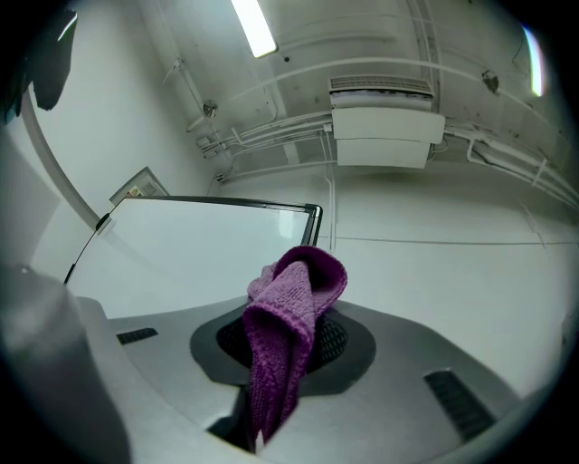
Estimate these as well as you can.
Question: How big is the depth gap between the spot at column 181, row 136 and the spot at column 387, row 136?
Answer: 54 centimetres.

Question: Camera distance of the spot at column 317, row 180?
Answer: 145 centimetres.

Question: Of the spot at column 219, row 314 and the spot at column 280, row 169, which sits deeper in the scene?
Answer: The spot at column 280, row 169.

Question: Please tell me the depth of the spot at column 218, row 268 as seen from the camera.
Answer: 18 centimetres.

